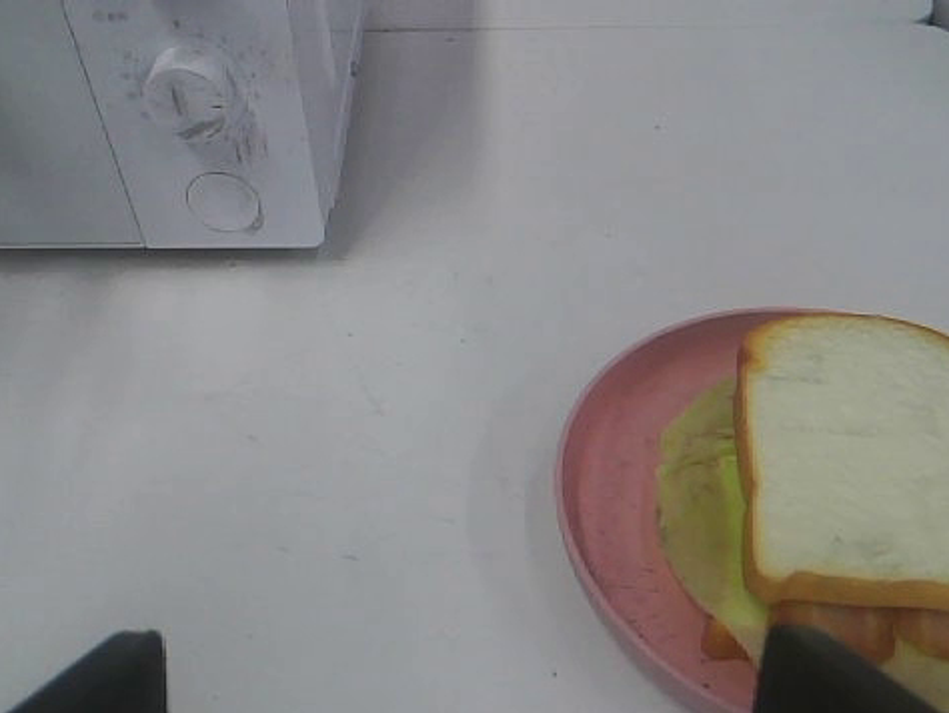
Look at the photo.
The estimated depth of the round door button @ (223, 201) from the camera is 19.5 inches.
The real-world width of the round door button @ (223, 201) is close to 1.4 inches.
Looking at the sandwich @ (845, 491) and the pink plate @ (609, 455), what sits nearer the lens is the sandwich.
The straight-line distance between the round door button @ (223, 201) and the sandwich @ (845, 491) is 12.5 inches.
